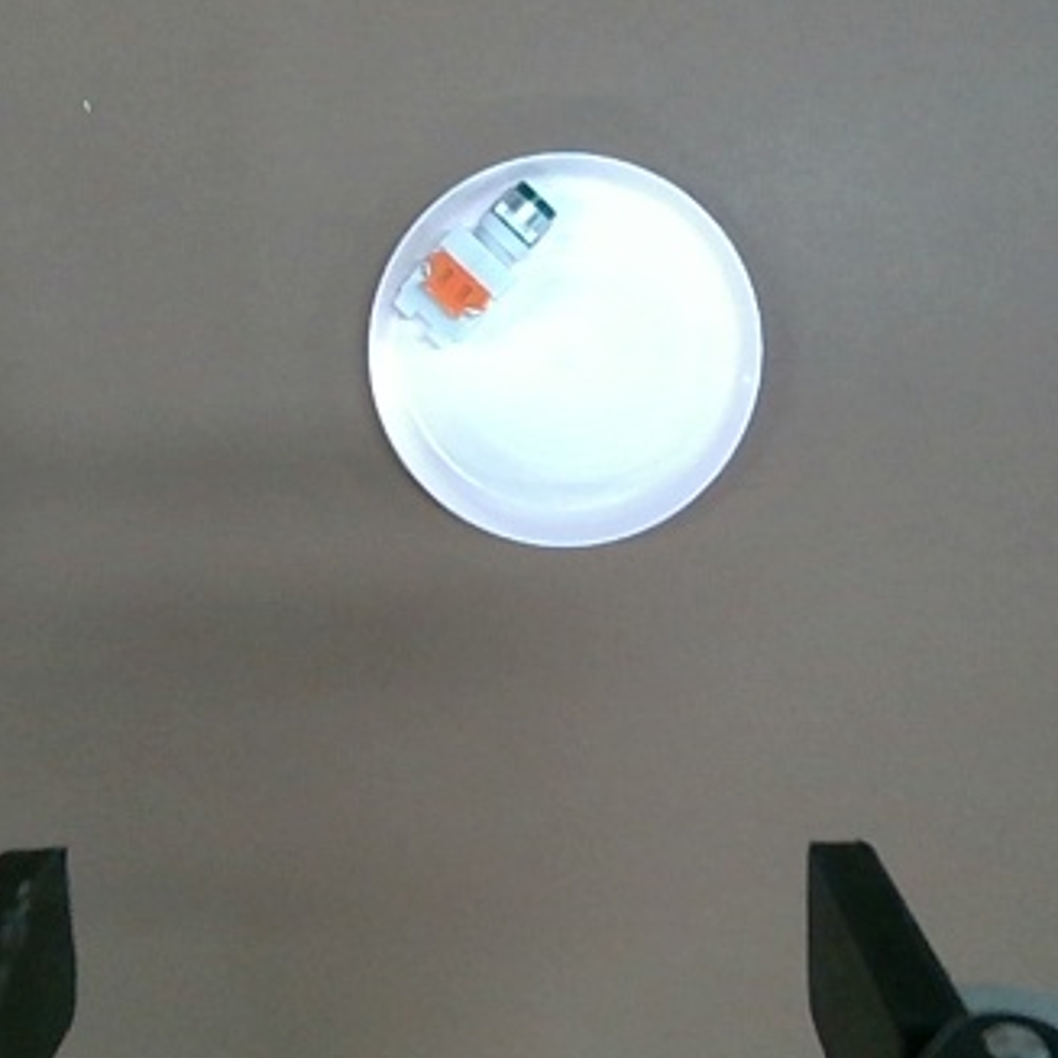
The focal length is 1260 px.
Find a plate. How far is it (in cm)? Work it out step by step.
Location: (616, 425)
Opposite edges: (564, 153), (564, 548)
Apparent size = 548 − 153 = 395 px
Actual size ≈ 18.6 cm
Distance = focal length × actual size / apparent size = 1260 × 18.6 / 395 = 59.3 cm
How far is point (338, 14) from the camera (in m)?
0.594
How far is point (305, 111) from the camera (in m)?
0.598
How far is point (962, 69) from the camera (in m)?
0.589
